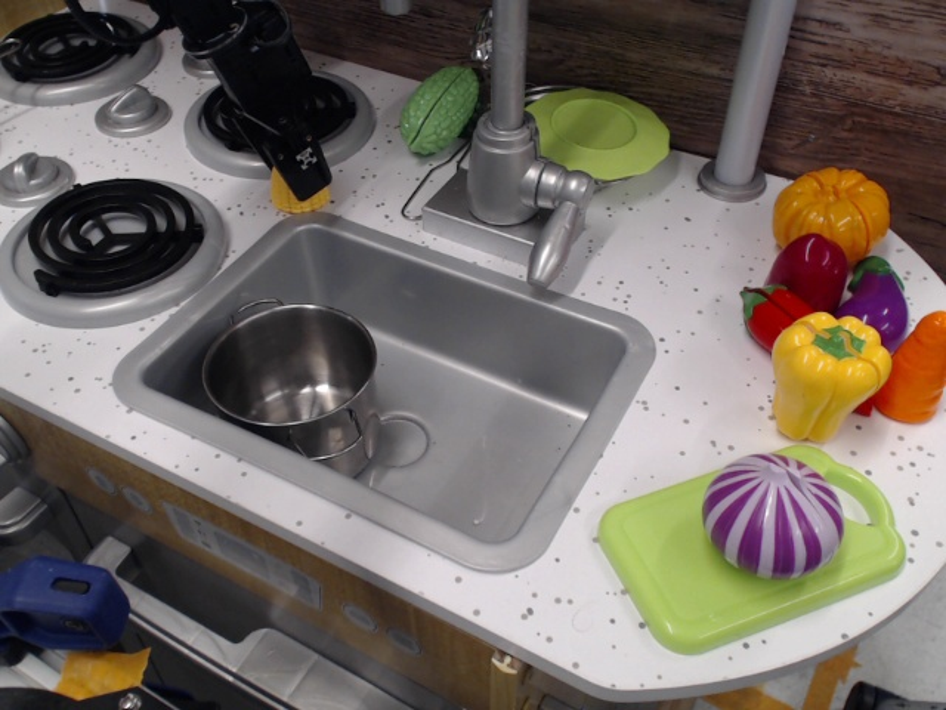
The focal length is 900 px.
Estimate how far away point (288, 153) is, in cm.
53.1
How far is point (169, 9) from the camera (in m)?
0.479
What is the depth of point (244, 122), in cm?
57.0
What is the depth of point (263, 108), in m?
0.522
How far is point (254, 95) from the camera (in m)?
0.524
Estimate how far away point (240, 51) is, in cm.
50.4
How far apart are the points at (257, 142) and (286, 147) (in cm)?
6.5
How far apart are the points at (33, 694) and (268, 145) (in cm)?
34.5
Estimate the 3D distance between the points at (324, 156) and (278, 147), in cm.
3.2
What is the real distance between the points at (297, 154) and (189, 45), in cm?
8.2
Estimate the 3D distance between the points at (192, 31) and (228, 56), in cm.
2.2
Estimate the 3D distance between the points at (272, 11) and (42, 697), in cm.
38.0
